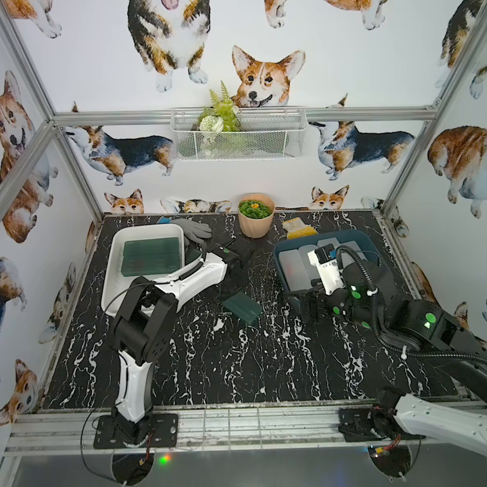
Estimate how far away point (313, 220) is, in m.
1.225
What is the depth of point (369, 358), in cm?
86.8
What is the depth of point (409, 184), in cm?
114.0
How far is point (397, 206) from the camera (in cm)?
122.6
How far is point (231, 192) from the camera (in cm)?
123.2
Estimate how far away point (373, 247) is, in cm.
103.2
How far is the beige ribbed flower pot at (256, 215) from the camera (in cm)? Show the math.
Real span ~ 12.5 cm
Edges: (238, 215), (273, 215)
Span in the image = 273 - 238 = 35 px
Focal length ~ 300 px
Distance from the camera = focal length * real span / span in the image = 300 * 12.5 / 35 = 107.1 cm
